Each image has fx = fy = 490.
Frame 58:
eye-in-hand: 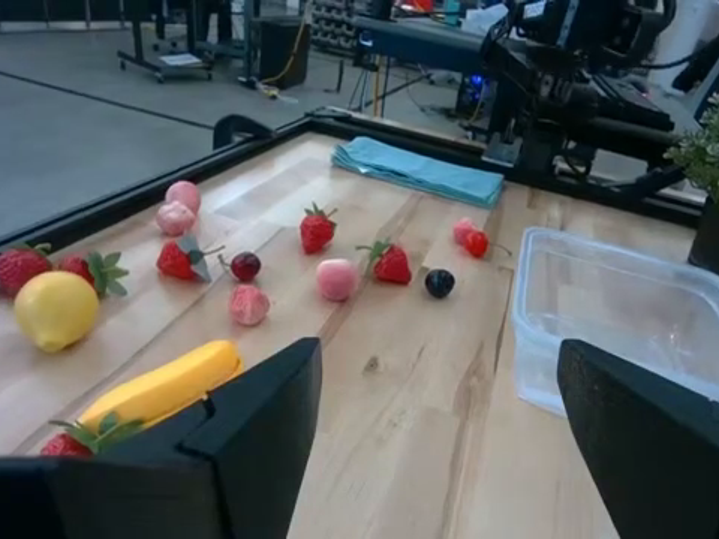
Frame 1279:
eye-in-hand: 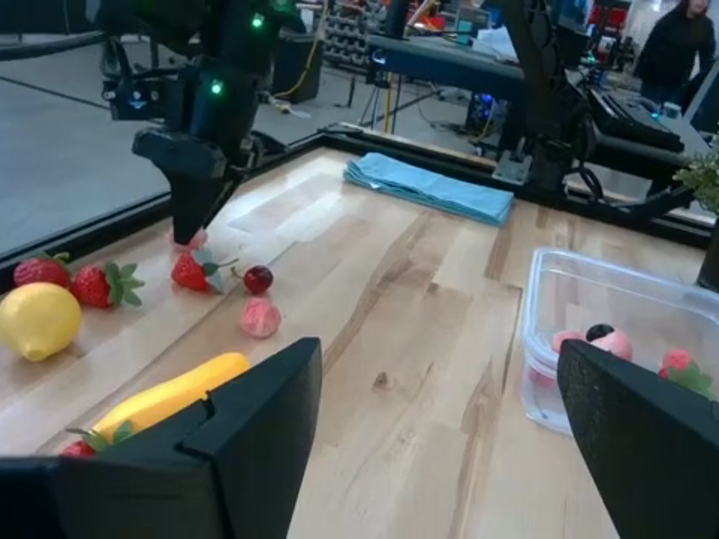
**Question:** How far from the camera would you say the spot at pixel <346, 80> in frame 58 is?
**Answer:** 165.7 inches

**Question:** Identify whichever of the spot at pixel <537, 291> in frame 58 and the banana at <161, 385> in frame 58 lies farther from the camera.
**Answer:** The spot at pixel <537, 291> in frame 58

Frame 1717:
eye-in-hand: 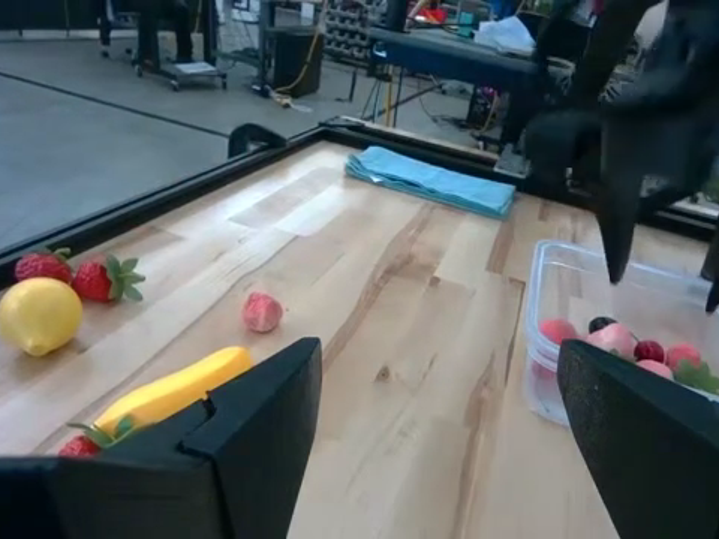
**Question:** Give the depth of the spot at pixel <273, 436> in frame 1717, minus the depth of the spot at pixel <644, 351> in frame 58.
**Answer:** -12.5 inches

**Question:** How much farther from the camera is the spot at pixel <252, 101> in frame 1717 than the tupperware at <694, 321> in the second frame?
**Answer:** 128.5 inches

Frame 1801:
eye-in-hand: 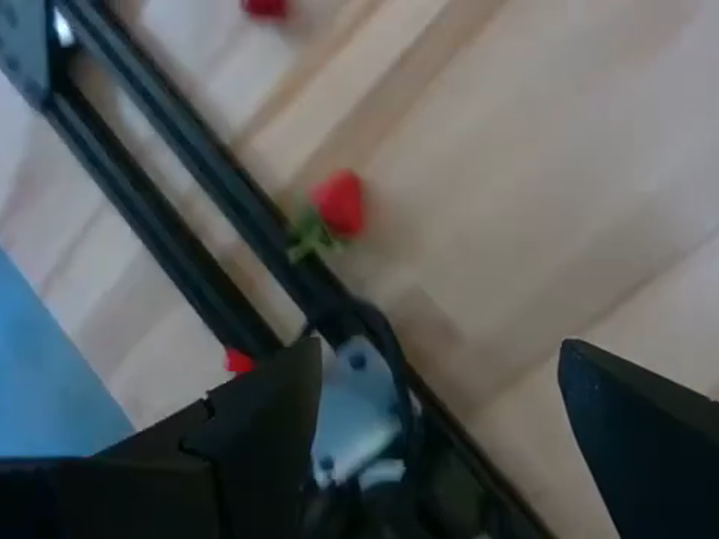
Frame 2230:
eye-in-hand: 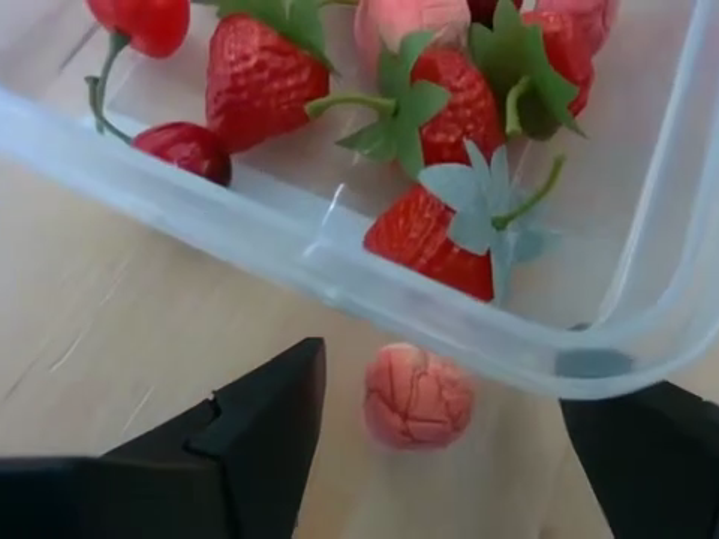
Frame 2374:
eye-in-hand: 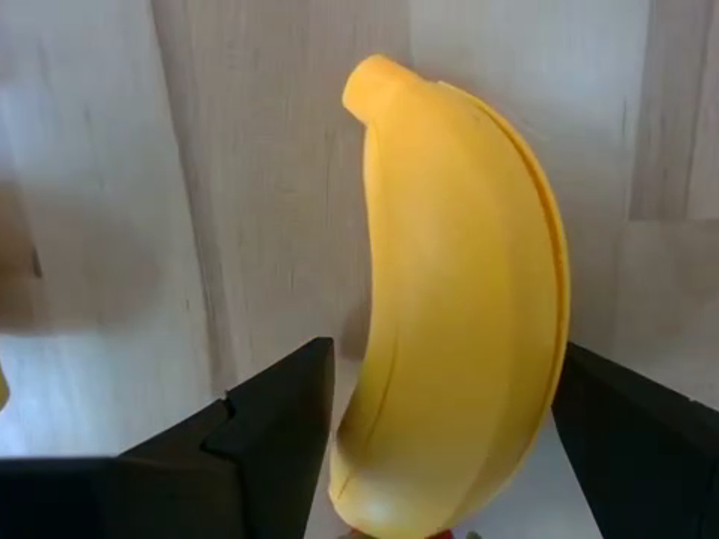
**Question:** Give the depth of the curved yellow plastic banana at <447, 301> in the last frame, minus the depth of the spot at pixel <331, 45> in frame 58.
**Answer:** -167.6 inches

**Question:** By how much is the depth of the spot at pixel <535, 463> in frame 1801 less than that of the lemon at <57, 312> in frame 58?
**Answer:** 2.8 inches

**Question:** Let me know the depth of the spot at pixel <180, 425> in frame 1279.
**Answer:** 2.7 inches

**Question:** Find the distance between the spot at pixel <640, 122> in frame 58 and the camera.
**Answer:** 36.7 inches

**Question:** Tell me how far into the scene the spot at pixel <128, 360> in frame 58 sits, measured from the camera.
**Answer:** 12.8 inches

